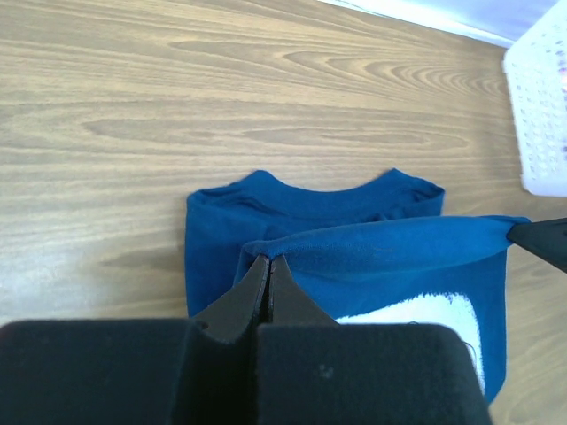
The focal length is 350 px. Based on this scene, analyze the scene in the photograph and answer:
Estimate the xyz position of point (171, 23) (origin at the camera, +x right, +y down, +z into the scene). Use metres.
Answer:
(-0.089, -0.151, 0.268)

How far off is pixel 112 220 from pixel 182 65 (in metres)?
0.130

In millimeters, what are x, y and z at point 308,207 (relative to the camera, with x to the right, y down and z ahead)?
(19, -8, 294)

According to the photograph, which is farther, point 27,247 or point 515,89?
point 515,89

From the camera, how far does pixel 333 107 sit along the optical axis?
0.324 meters

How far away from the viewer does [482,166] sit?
1.333ft

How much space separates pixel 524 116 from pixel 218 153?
1.265 ft

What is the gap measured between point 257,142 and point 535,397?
42.1cm

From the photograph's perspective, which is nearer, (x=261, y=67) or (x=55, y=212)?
(x=55, y=212)

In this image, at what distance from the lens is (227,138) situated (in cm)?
27.5

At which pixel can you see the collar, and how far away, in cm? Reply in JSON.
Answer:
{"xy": [308, 194], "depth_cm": 29.6}

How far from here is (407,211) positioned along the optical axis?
0.329m

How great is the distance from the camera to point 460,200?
38.1cm

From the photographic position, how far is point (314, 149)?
30.9cm

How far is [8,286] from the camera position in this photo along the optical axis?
0.667 feet

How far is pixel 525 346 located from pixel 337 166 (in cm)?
31.3

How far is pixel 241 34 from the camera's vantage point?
0.292 m

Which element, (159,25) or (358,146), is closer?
(159,25)
